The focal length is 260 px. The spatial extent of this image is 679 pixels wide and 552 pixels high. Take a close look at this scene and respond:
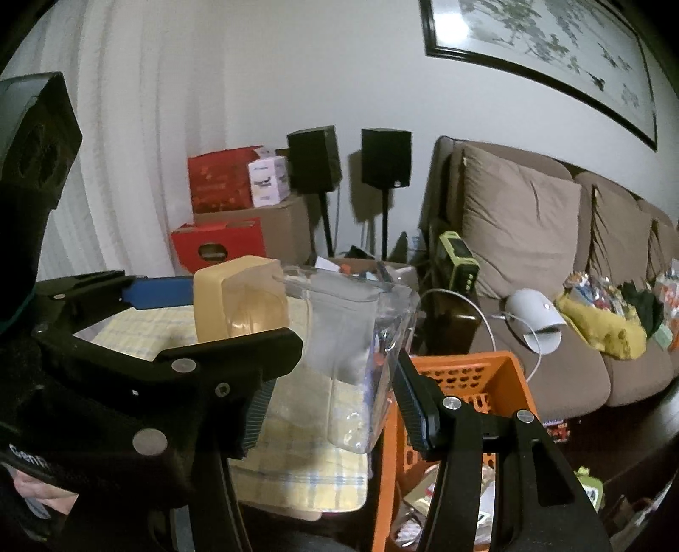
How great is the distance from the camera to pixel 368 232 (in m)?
1.204

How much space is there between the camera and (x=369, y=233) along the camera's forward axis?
1203 mm

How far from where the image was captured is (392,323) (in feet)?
0.322

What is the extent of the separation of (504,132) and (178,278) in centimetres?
123.6

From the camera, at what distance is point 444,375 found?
1.315 ft

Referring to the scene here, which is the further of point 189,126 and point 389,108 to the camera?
point 389,108

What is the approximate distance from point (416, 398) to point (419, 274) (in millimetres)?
815

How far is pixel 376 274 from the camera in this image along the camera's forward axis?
82.9 centimetres

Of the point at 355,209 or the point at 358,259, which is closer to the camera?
the point at 358,259

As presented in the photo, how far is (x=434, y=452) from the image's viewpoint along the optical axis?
6.0 centimetres

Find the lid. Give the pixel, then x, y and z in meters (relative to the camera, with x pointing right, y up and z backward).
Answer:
(229, 297), at (-0.055, -0.008, -0.131)

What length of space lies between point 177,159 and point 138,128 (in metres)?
0.215

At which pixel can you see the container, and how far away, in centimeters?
(352, 323), 10.4 centimeters

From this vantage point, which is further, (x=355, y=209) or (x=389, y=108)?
(x=355, y=209)

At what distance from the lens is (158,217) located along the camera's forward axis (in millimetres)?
633

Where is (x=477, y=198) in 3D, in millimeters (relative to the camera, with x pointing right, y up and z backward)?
(480, 275, -745)

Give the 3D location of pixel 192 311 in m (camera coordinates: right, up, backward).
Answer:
(-0.294, -0.062, -0.489)

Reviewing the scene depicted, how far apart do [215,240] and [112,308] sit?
729 millimetres

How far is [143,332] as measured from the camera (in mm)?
429

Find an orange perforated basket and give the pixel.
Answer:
[501, 382]
